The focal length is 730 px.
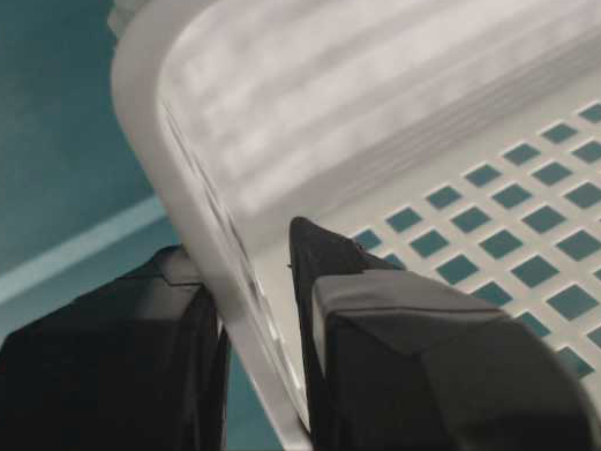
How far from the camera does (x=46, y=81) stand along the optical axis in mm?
352

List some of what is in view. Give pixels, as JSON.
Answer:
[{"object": "basket", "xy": [398, 81]}]

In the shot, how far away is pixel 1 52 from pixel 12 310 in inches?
5.34

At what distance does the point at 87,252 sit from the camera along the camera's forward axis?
0.387m

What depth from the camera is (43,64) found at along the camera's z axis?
0.349 m

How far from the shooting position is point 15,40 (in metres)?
0.340

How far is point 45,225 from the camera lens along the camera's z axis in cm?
37.6

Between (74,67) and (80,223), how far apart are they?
0.081m

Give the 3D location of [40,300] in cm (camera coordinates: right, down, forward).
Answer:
(-13.9, 4.0, 38.8)

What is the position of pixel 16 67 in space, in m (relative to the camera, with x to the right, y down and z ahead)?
(-0.136, -0.076, 0.344)

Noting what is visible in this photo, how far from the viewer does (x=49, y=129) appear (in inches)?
14.20

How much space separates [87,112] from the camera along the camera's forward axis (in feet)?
1.195

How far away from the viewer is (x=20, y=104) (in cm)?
35.1

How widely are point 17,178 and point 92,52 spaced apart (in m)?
0.074
